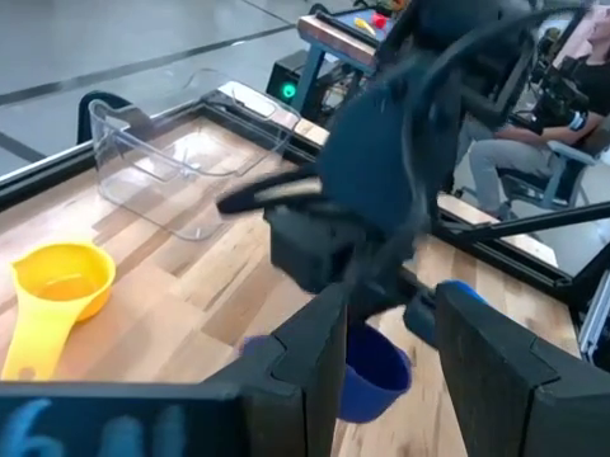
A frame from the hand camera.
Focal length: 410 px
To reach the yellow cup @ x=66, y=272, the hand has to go left.
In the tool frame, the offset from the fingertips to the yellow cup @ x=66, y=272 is 28.1 cm to the left, 10.8 cm down and 24.3 cm forward.
